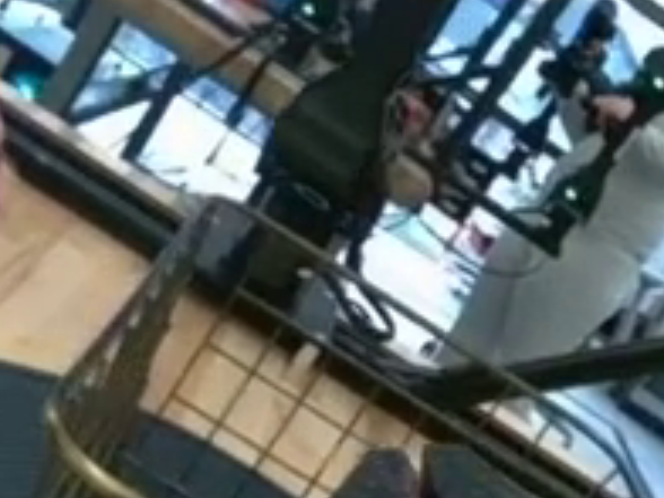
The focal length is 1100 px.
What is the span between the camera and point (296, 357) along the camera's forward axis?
74.2 cm

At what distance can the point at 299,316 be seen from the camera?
2.504 feet

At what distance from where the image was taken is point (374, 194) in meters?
0.742

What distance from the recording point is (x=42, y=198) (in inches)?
29.07

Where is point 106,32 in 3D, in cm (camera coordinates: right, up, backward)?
(-42.8, 40.9, -209.4)

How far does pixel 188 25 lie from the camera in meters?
2.066

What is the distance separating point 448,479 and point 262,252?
0.673 meters

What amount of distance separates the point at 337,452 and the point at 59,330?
18.2 cm

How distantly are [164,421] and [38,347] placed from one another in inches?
2.87

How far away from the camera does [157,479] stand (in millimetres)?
495

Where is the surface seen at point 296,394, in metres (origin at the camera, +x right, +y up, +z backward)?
(-0.023, -0.092, -0.688)

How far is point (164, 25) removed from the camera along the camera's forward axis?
2.057 metres

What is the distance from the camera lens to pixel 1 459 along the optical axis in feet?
1.436

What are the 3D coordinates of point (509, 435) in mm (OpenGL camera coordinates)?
(137, -145, -849)

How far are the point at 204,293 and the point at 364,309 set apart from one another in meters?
0.154

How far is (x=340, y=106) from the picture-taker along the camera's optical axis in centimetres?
71.9
